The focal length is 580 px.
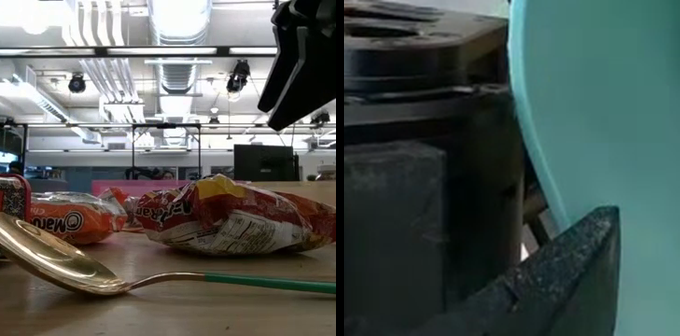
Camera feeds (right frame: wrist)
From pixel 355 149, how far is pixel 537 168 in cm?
3.7

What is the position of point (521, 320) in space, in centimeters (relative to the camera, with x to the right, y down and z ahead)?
(0.1, 1.7, 6.7)

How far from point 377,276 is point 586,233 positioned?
3.0cm

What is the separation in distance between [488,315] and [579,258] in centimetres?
1.8

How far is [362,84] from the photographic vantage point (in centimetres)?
9.7

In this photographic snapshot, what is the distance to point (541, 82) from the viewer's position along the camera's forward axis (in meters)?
0.12

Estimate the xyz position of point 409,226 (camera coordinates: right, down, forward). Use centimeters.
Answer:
(-1.3, 0.8, 8.8)

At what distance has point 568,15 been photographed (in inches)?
4.59

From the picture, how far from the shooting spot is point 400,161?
0.08 m

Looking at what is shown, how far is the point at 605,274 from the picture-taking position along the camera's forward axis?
91 millimetres

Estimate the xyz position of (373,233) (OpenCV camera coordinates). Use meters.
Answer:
(-0.018, 0.009, 0.087)

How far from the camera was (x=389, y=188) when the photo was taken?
0.09 meters

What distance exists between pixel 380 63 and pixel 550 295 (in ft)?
0.15

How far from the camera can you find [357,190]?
0.08 meters

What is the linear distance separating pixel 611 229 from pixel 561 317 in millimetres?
27

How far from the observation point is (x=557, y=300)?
2.81 inches

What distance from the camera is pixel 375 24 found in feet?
0.34

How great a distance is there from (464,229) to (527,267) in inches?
0.63
